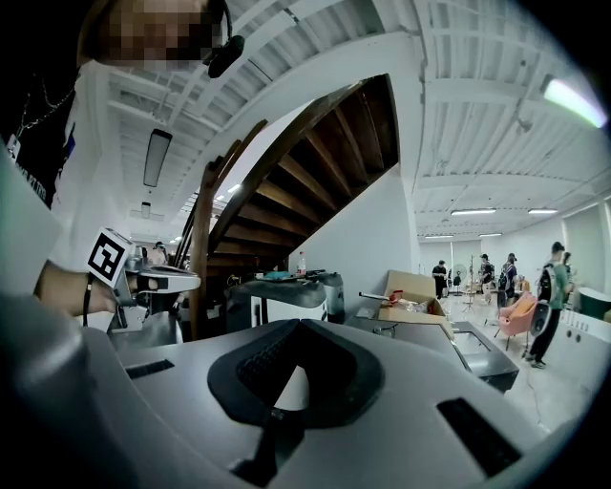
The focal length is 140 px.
Operator: Which one is deeper in the image, pixel <200, 151> or pixel <275, 283>?
A) pixel <275, 283>
B) pixel <200, 151>
Robot: B
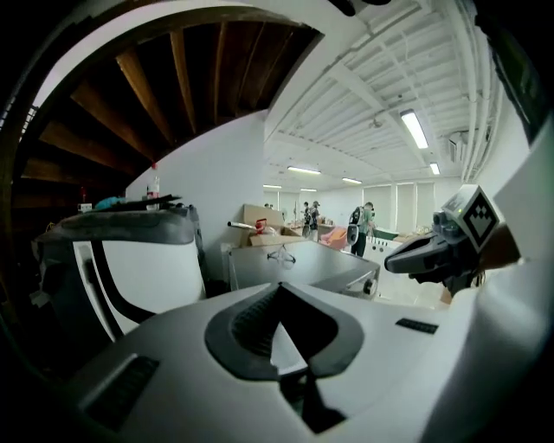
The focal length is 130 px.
Operator: Which one is deeper in the image, pixel <399, 232> or pixel <367, 114>?
A) pixel <399, 232>
B) pixel <367, 114>
Robot: A
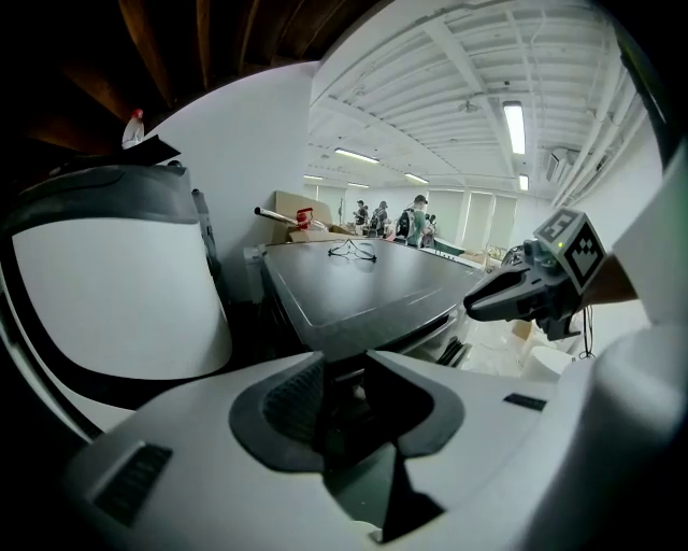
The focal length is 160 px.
Operator: Which one is deeper in the image, pixel <360, 293> or pixel <396, 145>?
A) pixel <360, 293>
B) pixel <396, 145>
Robot: B
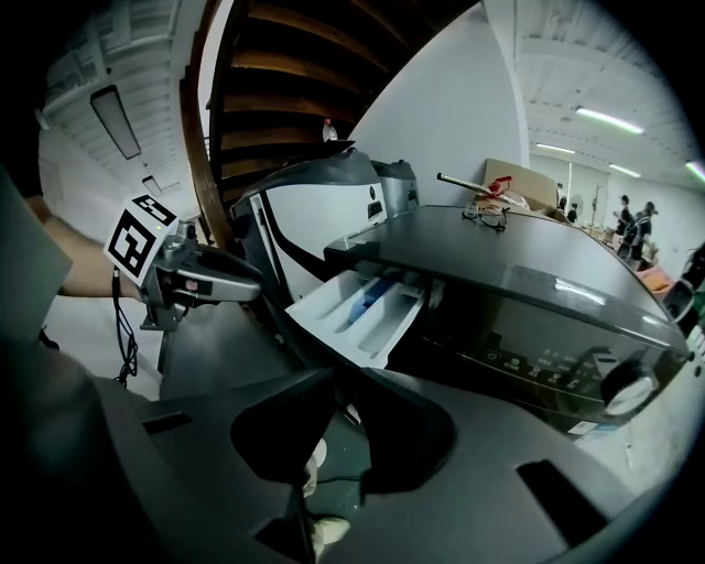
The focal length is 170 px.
Operator: Which one is deeper in the image, pixel <206, 285> or pixel <250, 312>?
A) pixel <250, 312>
B) pixel <206, 285>
Robot: A
